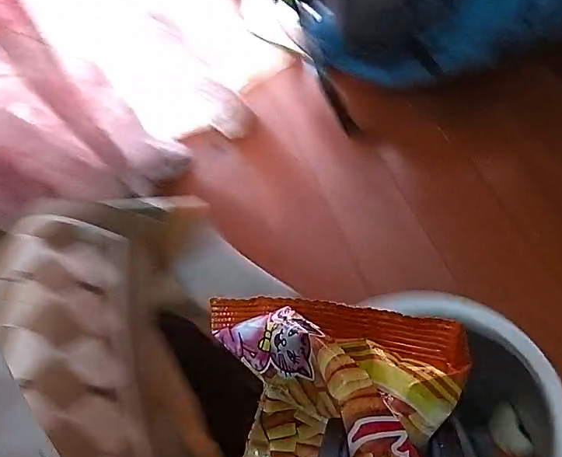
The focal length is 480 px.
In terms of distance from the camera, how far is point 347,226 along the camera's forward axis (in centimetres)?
81.7

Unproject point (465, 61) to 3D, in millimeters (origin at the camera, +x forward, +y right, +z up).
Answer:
(759, 302, 303)

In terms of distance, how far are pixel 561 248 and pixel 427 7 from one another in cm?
44.0

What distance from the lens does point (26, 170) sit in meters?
0.981

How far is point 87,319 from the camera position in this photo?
443mm

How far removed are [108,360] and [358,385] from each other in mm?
389

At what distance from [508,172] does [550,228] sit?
0.412 ft

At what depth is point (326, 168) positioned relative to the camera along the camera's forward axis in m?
0.916

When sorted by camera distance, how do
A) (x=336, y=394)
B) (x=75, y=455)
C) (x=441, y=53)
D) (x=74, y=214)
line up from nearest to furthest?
1. (x=336, y=394)
2. (x=75, y=455)
3. (x=74, y=214)
4. (x=441, y=53)

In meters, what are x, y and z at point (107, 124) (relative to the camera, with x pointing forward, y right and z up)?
(1.013, -0.394, 0.239)

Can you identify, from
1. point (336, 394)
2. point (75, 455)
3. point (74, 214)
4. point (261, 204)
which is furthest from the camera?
point (261, 204)

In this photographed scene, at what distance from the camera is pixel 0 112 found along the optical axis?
873 millimetres

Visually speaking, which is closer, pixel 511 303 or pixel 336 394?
pixel 336 394

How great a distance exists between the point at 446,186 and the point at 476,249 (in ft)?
0.434

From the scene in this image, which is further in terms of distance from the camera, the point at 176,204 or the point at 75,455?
the point at 176,204

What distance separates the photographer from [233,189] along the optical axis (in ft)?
3.374

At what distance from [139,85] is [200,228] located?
521 mm

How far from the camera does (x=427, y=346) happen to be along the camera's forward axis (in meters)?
0.114

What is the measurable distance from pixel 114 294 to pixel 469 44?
2.189 ft

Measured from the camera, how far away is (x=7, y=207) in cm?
92.5

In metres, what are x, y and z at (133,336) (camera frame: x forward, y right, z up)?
(0.488, -0.161, -0.108)

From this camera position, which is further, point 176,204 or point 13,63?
point 13,63

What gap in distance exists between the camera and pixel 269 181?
0.981m
